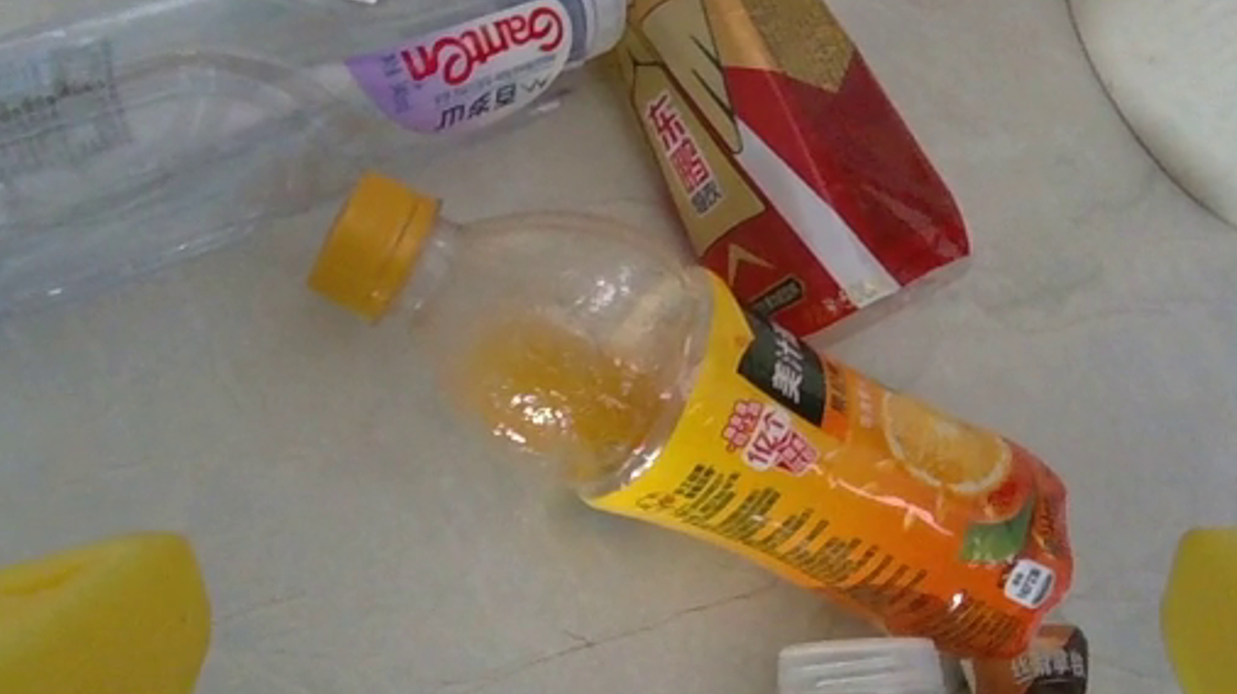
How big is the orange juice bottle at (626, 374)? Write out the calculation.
Real span ~ 19.8 cm
Edge pixels: (340, 213), (1045, 610)
Span in pixels = sqrt((1045 - 340)**2 + (610 - 213)**2) = 809 px
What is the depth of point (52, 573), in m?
0.081
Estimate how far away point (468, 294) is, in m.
0.209
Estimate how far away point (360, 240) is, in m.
0.203
